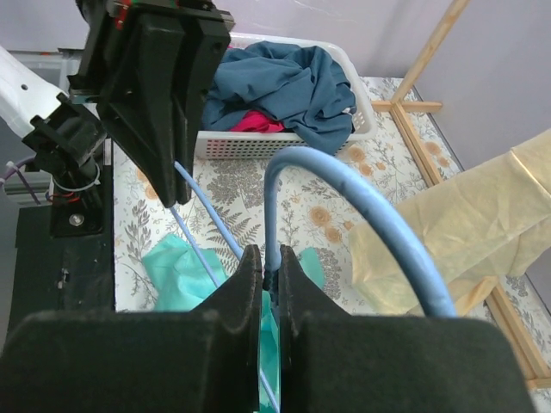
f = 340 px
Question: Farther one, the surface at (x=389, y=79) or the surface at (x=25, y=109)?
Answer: The surface at (x=389, y=79).

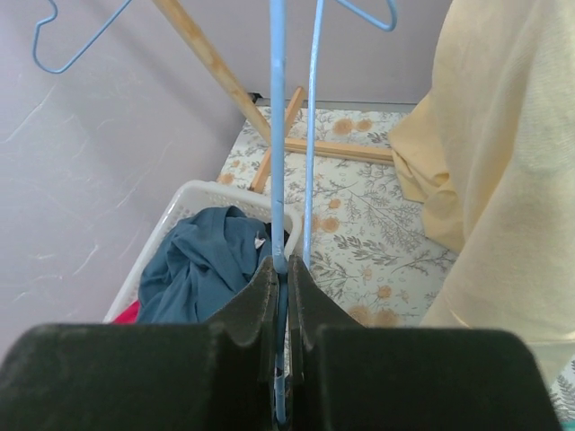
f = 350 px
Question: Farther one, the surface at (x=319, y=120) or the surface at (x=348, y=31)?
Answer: The surface at (x=319, y=120).

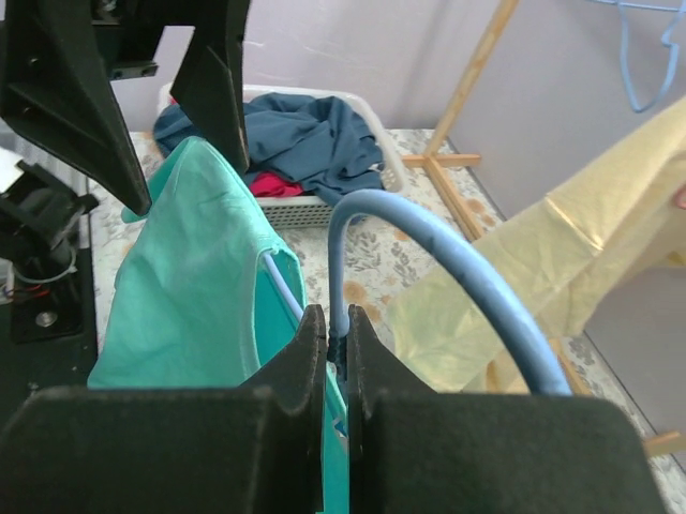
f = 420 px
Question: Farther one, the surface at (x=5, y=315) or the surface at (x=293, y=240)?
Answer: The surface at (x=293, y=240).

